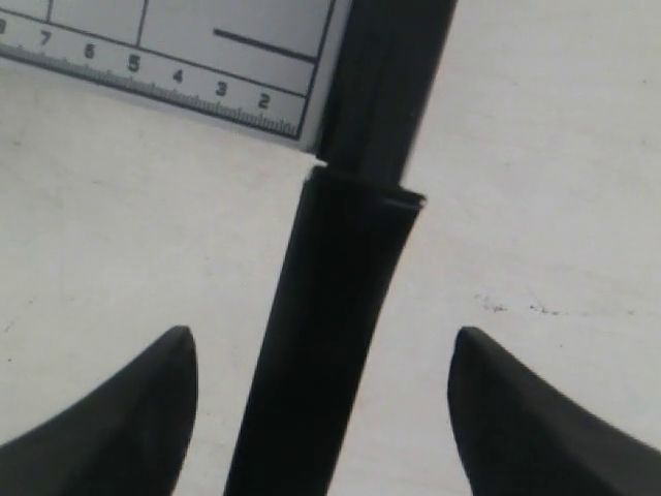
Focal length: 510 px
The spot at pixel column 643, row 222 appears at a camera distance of 16.3cm.
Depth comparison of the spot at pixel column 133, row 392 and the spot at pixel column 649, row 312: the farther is the spot at pixel column 649, row 312.
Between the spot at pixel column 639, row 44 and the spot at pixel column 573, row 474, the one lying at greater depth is the spot at pixel column 639, row 44.
